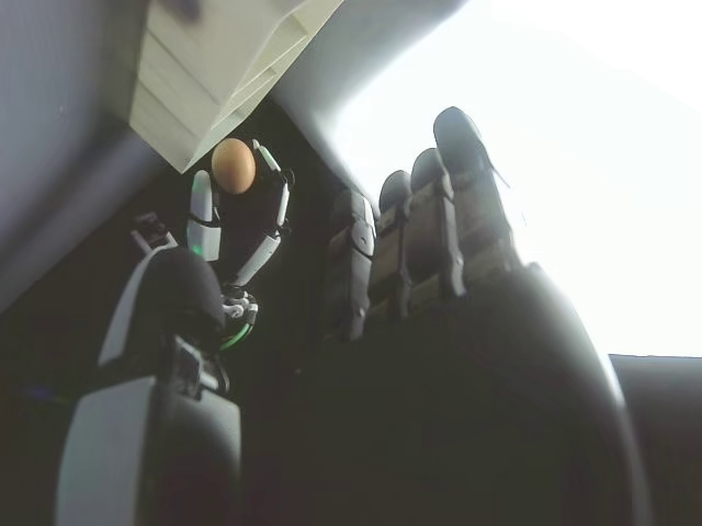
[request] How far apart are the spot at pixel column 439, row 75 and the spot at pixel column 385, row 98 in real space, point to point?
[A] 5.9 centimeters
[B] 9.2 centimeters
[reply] [B]
